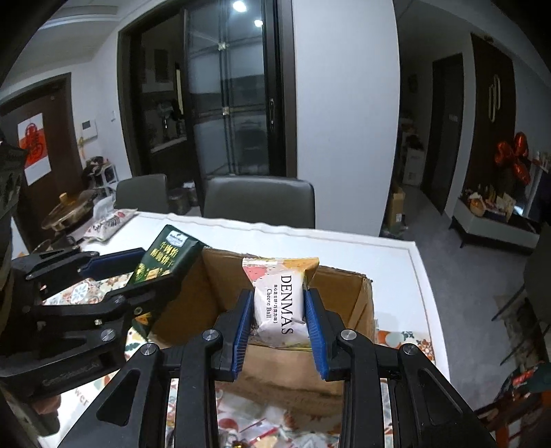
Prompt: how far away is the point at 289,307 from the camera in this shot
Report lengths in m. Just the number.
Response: 0.096

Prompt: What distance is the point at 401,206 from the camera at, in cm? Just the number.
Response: 123.0

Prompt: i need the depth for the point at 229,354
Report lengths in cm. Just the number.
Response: 6.5

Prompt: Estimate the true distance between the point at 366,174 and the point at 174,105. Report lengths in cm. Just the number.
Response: 293.4

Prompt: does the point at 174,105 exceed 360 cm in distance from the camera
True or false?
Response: false

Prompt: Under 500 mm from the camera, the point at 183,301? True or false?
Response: true

